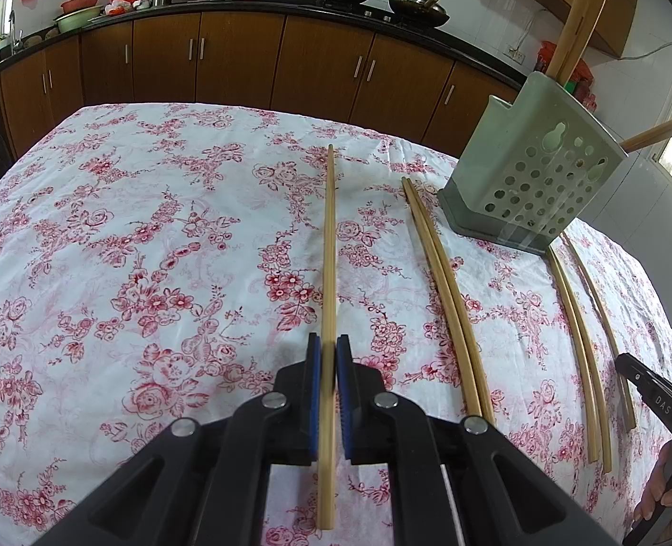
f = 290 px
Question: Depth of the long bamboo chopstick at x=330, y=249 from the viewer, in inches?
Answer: The long bamboo chopstick at x=330, y=249 sits about 6.3 inches away.

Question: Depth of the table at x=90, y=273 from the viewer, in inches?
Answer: The table at x=90, y=273 sits about 4.4 inches away.

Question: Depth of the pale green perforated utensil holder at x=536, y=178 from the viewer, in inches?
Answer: The pale green perforated utensil holder at x=536, y=178 sits about 6.6 inches away.

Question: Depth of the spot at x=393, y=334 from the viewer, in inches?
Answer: The spot at x=393, y=334 sits about 5.5 inches away.

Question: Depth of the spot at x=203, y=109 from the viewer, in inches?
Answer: The spot at x=203, y=109 sits about 9.8 inches away.

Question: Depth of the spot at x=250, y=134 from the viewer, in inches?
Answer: The spot at x=250, y=134 sits about 9.0 inches away.

